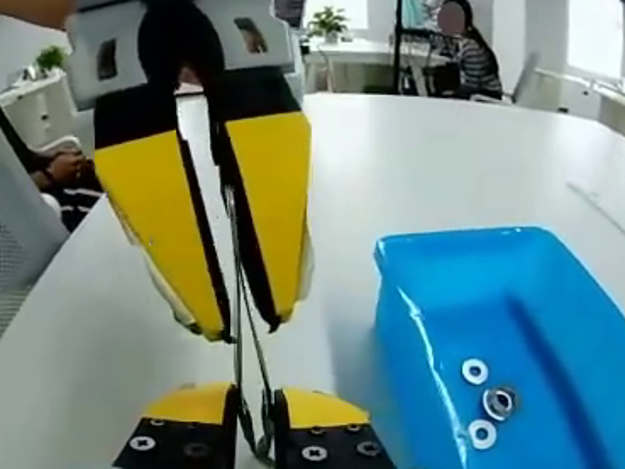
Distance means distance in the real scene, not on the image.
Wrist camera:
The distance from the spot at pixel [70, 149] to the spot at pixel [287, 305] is 1139 millimeters.
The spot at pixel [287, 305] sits 69 millimeters from the camera.
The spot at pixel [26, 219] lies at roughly 232 millimeters from the camera.
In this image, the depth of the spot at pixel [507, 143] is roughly 509 millimeters.
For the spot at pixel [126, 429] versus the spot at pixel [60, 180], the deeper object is the spot at pixel [60, 180].
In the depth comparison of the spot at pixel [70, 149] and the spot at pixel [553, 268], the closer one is the spot at pixel [553, 268].
